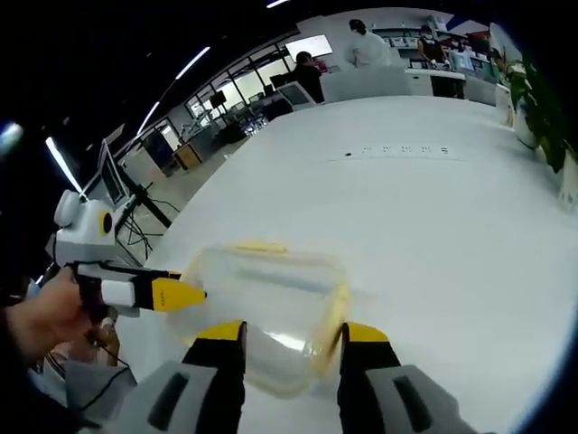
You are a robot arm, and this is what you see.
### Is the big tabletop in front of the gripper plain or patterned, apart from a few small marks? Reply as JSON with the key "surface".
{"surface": "plain"}

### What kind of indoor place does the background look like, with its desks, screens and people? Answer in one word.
Office

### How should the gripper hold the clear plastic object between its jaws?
Gently, without squeezing too hard.

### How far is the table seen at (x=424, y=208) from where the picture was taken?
20.8 cm

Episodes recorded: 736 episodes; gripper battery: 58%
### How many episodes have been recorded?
So far, 736 episodes have been recorded.

